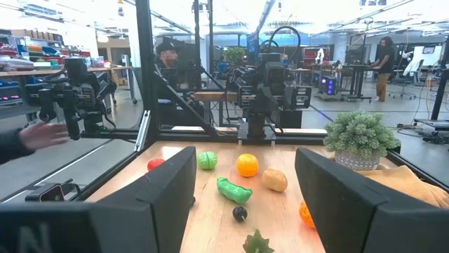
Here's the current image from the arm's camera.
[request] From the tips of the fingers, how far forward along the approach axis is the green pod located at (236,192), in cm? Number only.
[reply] 26.3
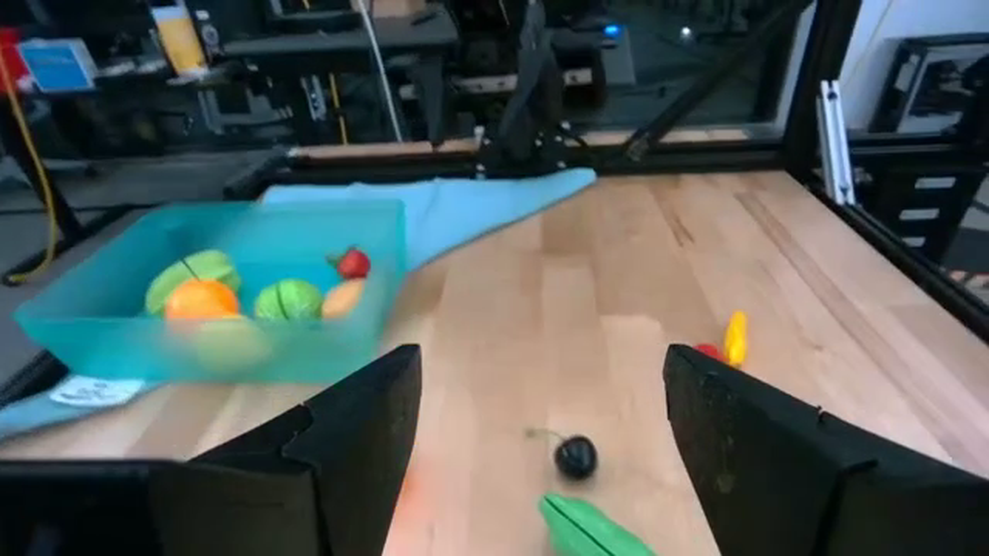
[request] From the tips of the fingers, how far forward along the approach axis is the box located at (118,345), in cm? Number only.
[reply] 22.0
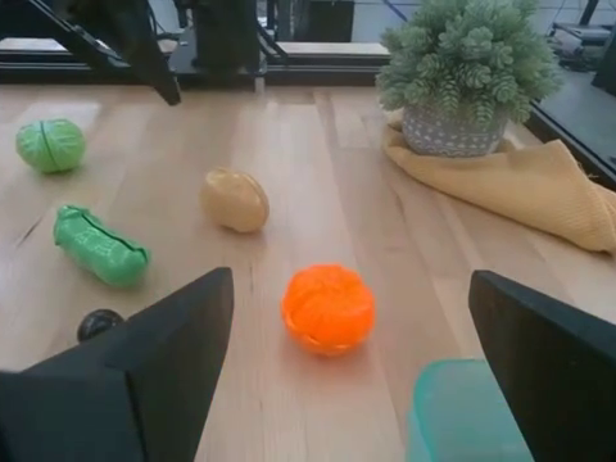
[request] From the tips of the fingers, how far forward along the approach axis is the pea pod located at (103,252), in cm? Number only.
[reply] 14.0
